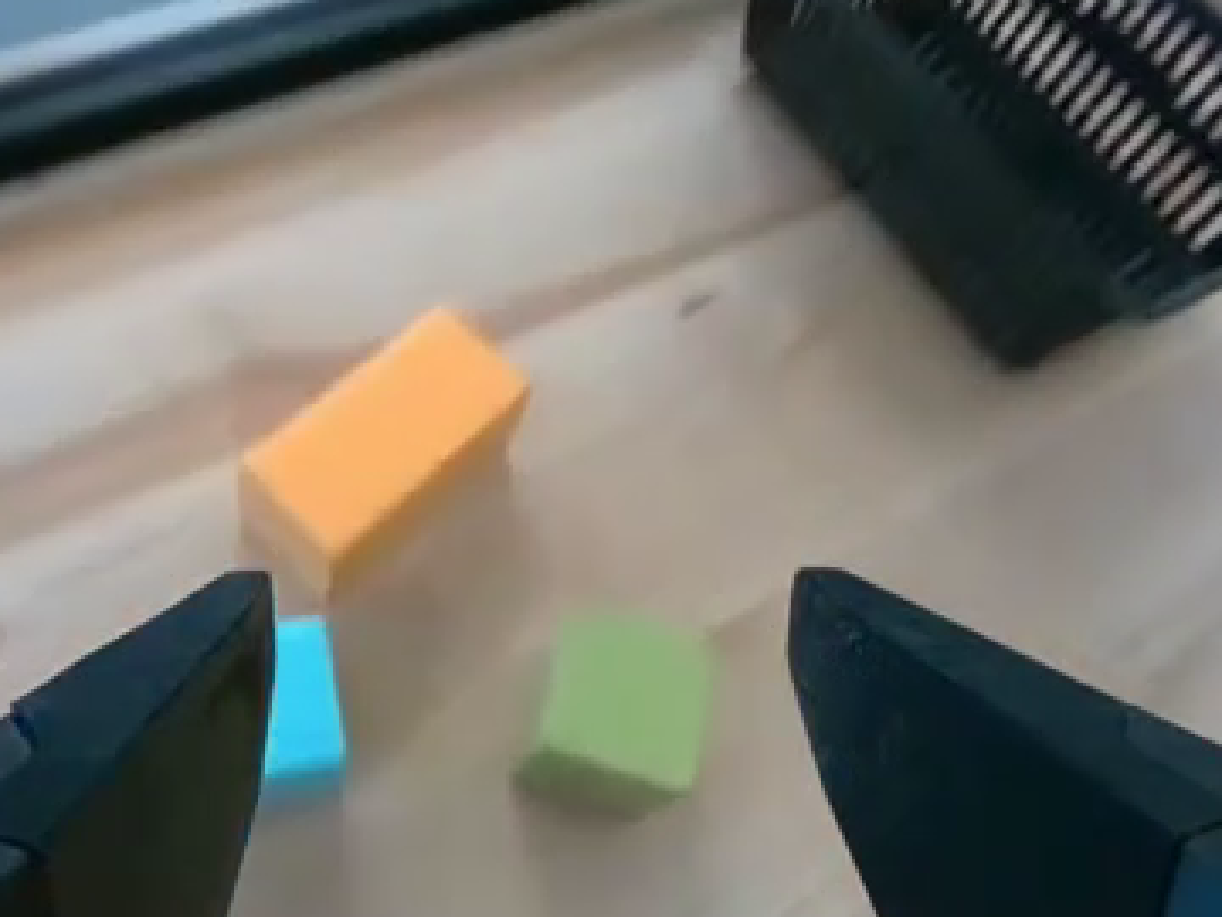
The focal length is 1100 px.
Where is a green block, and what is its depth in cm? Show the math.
Pixel: (619, 711)
Endpoints: (597, 808), (652, 619)
Span in the image = √((652 − 597)² + (808 − 619)²) = 197 px
Actual span ≈ 4.1 cm
Depth = focal length × actual span / span in the image = 1100 × 4.1 / 197 = 22.9 cm
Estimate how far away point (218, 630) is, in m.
0.089
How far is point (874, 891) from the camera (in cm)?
9.1
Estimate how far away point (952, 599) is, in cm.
26.7
